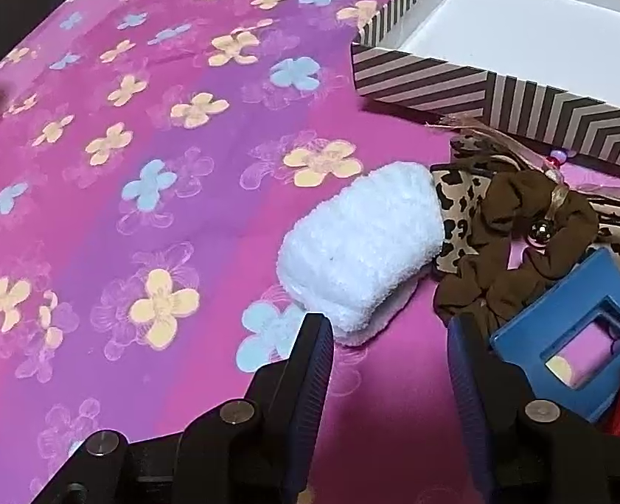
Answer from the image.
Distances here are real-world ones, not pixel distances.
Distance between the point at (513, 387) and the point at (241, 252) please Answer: 6.4in.
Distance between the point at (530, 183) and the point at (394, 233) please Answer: 2.5in.
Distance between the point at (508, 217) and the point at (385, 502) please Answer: 4.8in.
